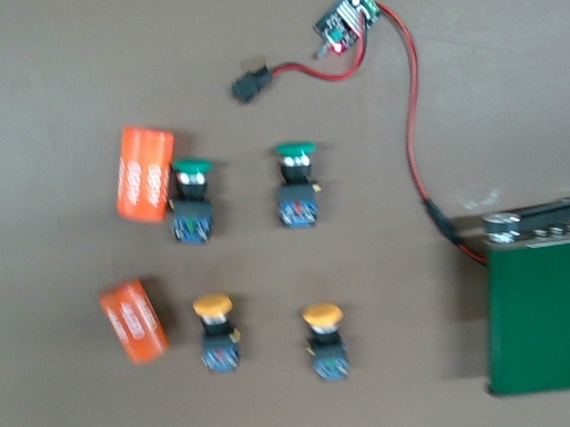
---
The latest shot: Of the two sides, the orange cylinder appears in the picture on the left.
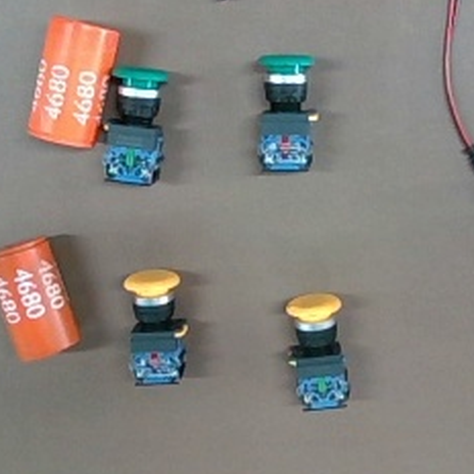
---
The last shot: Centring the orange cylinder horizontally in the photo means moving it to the right.
